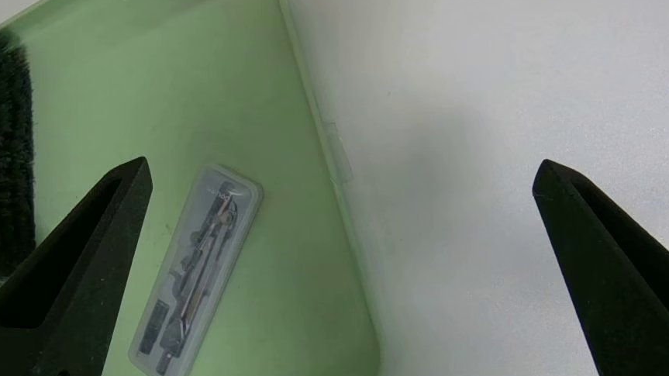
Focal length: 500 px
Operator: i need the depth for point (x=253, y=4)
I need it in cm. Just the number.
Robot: 26.3
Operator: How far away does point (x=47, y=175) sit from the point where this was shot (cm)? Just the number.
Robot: 30.7
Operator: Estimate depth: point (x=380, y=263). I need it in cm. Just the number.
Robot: 24.9
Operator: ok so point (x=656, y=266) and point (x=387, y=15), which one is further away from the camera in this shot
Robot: point (x=387, y=15)
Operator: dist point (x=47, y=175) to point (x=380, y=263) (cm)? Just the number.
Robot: 21.8
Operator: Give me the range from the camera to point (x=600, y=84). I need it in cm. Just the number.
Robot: 22.0
